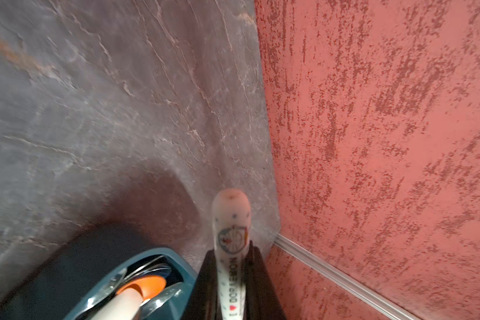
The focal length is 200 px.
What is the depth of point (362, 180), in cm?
36.8
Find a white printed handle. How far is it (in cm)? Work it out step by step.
Location: (231, 207)
Edges: (215, 256), (245, 256)
Size in the image = 245 - 215 = 30 px
True size ≈ 1.3 cm
Distance = focal length * true size / size in the image = 200 * 1.3 / 30 = 8.7 cm
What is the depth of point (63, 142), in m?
0.145
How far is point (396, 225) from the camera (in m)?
0.386
